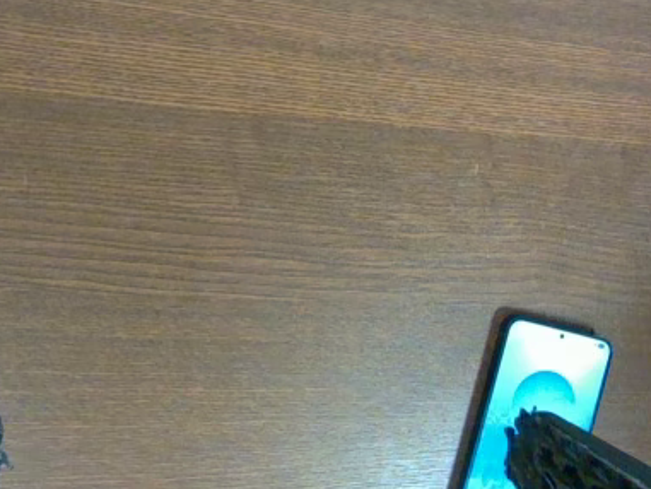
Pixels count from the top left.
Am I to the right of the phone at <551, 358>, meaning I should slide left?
no
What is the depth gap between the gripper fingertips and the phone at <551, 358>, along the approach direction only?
That'd be 20.6 cm.
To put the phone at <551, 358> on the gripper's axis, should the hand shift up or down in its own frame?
Move the gripper down.
